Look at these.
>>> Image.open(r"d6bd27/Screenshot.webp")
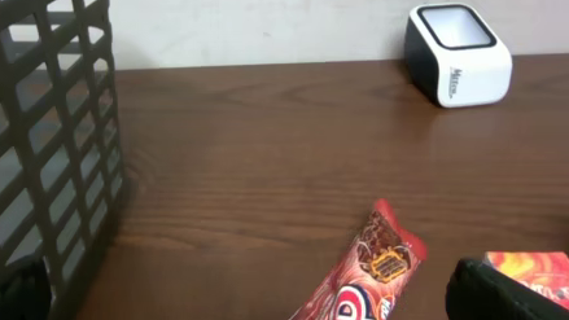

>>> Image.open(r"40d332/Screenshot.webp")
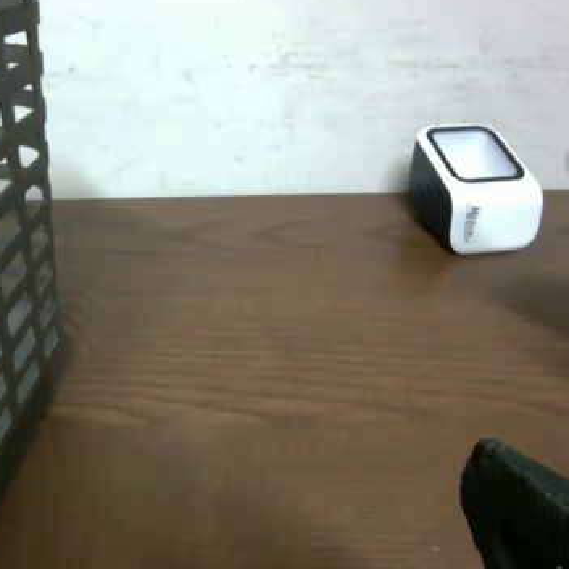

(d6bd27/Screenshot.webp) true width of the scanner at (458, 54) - 125 mm
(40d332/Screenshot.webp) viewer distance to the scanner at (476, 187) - 457 mm
